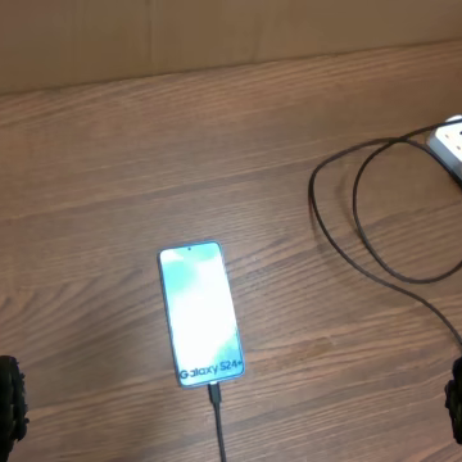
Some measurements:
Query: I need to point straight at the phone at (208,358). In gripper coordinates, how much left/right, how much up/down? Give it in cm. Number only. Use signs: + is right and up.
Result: (-1.9, -26.2)
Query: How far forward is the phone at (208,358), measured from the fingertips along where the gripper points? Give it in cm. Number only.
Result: 28.7
